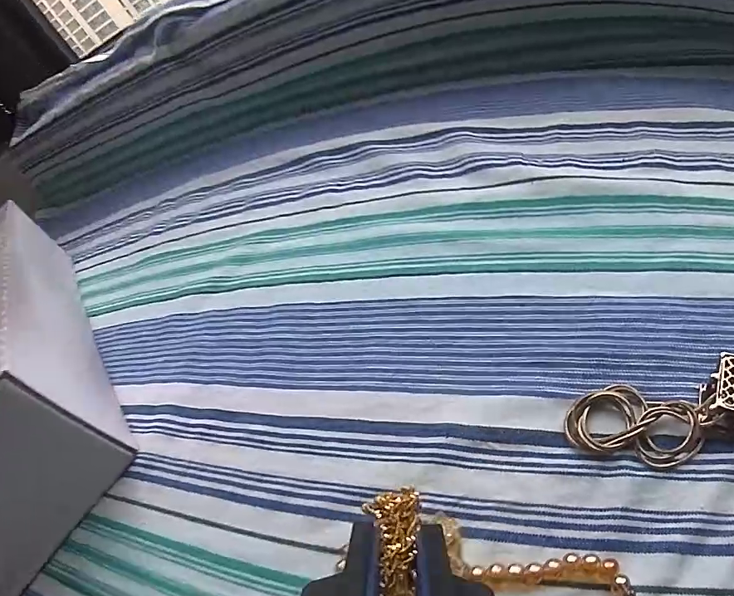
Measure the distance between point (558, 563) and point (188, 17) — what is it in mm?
492

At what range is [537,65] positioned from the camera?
1.096 feet

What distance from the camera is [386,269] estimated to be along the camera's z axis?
0.264 metres

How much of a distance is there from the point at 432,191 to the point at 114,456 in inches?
9.14

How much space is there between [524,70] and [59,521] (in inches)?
16.86

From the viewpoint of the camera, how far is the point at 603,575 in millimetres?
136

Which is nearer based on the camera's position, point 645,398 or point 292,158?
point 645,398

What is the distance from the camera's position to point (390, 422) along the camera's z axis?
0.684 ft

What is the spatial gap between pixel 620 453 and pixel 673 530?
35 millimetres

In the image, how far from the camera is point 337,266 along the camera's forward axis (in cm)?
28.1

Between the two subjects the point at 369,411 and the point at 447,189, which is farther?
the point at 447,189

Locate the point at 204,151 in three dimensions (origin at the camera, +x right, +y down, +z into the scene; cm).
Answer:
(-15.4, -14.5, 46.0)

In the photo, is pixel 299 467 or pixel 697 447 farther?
pixel 299 467

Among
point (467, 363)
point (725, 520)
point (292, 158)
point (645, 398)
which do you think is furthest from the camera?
point (292, 158)

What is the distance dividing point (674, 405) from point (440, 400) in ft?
0.311

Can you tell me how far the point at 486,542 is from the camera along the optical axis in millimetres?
162

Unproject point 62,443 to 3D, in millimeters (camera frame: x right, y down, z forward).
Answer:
(-160, 68, 224)

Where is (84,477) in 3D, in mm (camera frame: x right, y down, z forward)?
(-160, 92, 239)

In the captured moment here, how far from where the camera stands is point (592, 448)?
0.163m

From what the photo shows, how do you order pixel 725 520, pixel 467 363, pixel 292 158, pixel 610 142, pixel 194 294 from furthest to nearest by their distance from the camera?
pixel 292 158 → pixel 194 294 → pixel 610 142 → pixel 467 363 → pixel 725 520

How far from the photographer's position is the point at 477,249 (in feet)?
0.815

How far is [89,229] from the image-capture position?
490 millimetres

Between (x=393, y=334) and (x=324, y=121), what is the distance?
228mm
